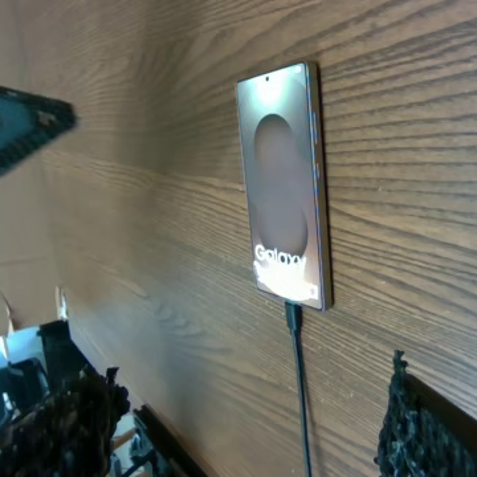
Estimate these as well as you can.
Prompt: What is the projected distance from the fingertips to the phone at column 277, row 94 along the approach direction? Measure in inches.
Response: 8.9 in

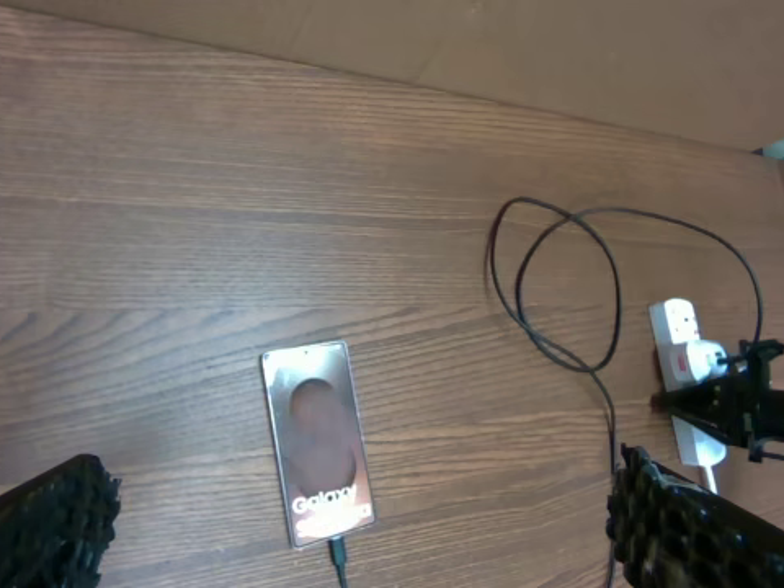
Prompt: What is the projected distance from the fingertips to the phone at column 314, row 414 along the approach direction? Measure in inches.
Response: 11.7 in

